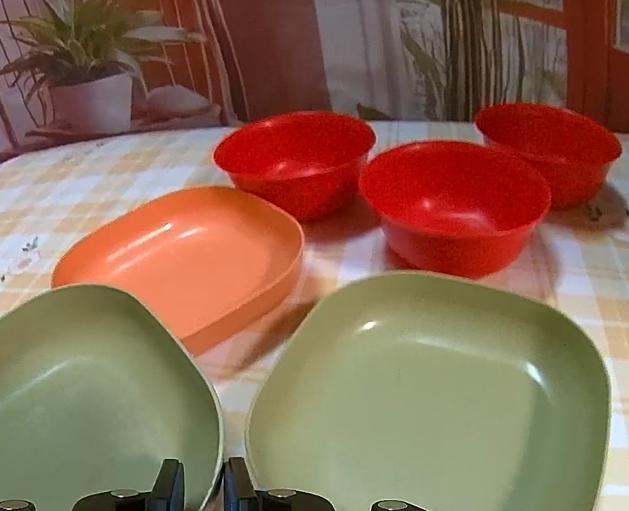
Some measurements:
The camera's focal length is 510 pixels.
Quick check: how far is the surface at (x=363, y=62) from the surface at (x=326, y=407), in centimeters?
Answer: 47.3 cm
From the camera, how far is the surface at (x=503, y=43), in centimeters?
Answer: 52.4 cm
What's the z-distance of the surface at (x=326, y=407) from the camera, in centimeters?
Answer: 23.5 cm
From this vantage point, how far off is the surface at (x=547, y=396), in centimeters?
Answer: 22.4 cm
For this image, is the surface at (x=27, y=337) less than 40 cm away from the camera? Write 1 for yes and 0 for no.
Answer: 1
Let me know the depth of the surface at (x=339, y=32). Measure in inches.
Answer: 22.5 in
